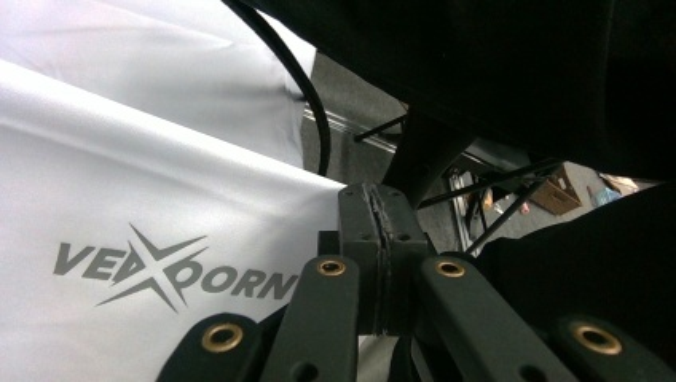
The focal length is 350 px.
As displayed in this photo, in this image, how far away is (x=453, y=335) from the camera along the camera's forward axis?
57 millimetres

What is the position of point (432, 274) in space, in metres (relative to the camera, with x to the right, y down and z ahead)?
(0.019, 0.017, 0.070)

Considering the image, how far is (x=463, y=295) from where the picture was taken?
0.063 meters

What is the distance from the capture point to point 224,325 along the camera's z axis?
5.7 cm

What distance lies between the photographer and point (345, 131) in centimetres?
137.6

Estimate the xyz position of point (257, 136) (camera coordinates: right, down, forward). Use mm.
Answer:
(-57, -39, 244)

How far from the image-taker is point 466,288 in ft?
0.214

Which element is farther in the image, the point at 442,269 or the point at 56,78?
the point at 56,78

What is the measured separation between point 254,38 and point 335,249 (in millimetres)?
274

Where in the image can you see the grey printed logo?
(171, 276)

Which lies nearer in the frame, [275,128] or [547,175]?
[275,128]

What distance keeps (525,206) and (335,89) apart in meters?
1.058

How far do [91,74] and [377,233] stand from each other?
22.2 centimetres

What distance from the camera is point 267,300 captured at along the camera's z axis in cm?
16.4

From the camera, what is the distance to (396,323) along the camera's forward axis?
85 mm

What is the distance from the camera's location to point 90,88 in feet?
0.679

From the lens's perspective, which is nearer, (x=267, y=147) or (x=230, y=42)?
(x=267, y=147)

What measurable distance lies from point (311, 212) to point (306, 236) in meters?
0.012
